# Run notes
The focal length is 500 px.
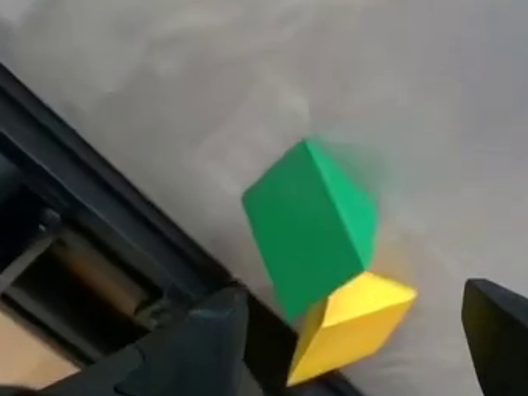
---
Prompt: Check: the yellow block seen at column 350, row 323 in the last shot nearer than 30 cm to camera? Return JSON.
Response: {"result": true}

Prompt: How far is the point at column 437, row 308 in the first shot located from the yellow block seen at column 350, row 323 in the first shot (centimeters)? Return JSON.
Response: {"result_cm": 3.5}

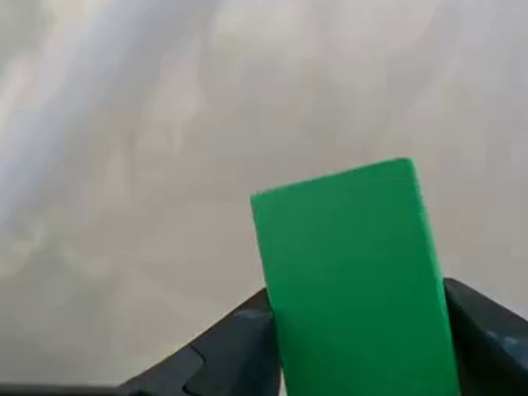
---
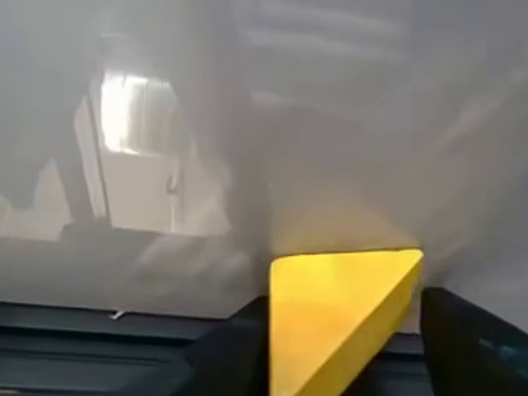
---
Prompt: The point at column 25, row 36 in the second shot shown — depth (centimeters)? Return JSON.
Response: {"result_cm": 17.7}

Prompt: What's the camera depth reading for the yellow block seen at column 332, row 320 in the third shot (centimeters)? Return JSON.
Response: {"result_cm": 8.3}

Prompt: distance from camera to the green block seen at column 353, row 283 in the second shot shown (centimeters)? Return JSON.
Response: {"result_cm": 8.3}

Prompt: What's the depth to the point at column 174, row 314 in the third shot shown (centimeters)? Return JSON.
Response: {"result_cm": 11.7}

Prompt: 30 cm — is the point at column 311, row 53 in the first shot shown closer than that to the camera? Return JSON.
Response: {"result": true}

